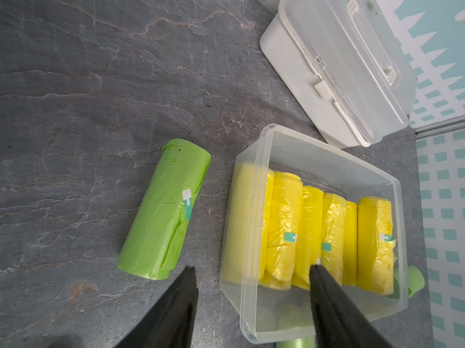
**Question:** Seen from behind a backlit sign showing this photo, does the green roll at (x=150, y=253) appear to the right or left of the slim yellow roll at (x=309, y=239)?
A. left
B. right
**Answer:** B

**Question:** If the wrist turned the camera away from the green roll at (x=150, y=253), would it be turning left or right?
A. right
B. left
**Answer:** A

**Question:** At a constant speed, which of the slim yellow roll at (x=309, y=239) or the green roll at (x=150, y=253) would the camera reach later if heading straight for it?
A. the green roll
B. the slim yellow roll
**Answer:** B

**Question:** First claim: the green roll at (x=150, y=253) is not nearer the camera than the slim yellow roll at (x=309, y=239). Second claim: the slim yellow roll at (x=309, y=239) is not nearer the camera than the green roll at (x=150, y=253). Which is accurate, the first claim or the second claim?
A. the second claim
B. the first claim
**Answer:** A

